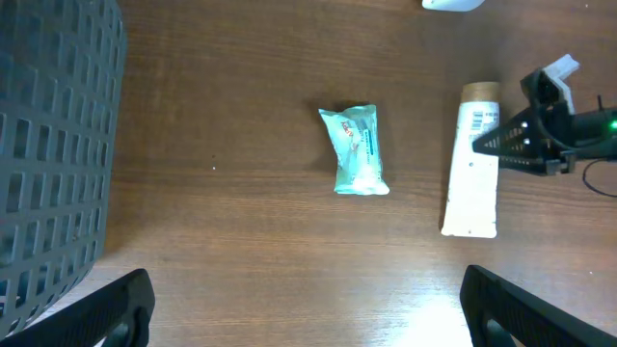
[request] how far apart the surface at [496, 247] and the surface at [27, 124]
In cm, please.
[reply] Approx. 55.7 cm
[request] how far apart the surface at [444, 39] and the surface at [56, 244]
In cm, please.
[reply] Approx. 53.9 cm
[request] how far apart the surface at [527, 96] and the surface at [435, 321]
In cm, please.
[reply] Approx. 32.6 cm
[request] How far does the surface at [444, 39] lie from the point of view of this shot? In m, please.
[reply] Approx. 0.468 m
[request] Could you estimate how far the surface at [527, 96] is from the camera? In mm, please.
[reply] Approx. 384 mm
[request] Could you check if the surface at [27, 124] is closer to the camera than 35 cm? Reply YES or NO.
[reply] YES
